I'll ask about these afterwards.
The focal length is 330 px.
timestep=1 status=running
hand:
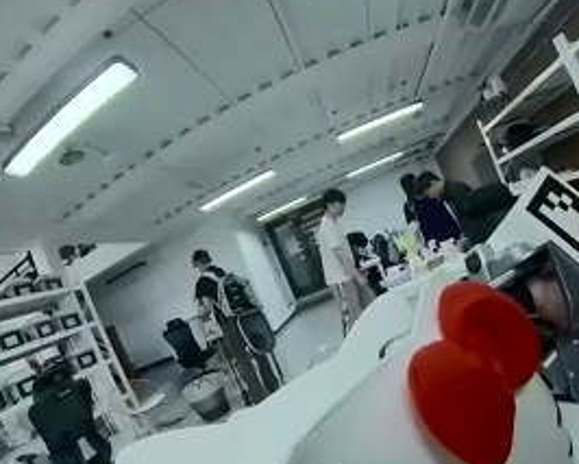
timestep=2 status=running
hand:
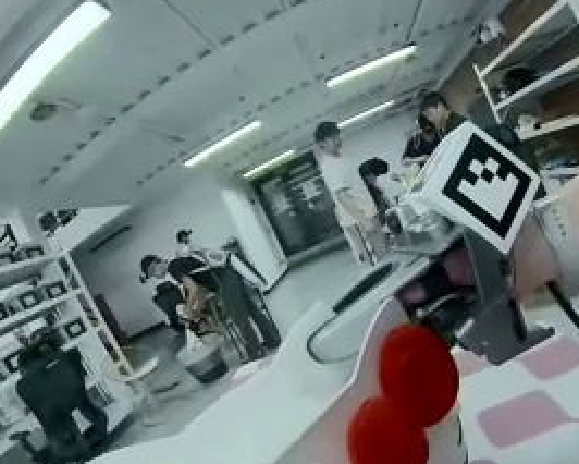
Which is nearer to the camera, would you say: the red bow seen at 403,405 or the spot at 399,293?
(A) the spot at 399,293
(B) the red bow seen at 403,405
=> B
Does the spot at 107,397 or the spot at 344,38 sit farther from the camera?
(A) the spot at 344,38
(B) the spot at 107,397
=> A
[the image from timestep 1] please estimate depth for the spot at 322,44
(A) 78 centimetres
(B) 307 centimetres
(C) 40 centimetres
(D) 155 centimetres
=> B
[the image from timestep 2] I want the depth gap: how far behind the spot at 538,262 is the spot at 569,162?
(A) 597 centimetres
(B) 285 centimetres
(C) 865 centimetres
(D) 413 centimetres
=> B
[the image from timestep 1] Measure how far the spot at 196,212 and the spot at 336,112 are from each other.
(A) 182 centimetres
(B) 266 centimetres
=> B
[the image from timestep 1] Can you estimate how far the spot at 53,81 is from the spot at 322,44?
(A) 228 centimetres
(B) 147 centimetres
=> A
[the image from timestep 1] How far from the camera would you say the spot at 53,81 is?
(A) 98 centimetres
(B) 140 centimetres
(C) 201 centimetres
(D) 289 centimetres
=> C
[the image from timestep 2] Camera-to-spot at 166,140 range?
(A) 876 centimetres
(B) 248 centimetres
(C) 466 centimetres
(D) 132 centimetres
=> C
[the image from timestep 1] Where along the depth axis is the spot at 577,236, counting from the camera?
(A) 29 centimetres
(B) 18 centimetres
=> B
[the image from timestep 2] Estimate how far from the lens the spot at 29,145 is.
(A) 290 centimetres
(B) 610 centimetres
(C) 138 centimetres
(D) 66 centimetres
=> A
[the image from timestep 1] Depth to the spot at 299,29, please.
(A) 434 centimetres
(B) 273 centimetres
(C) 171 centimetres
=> B
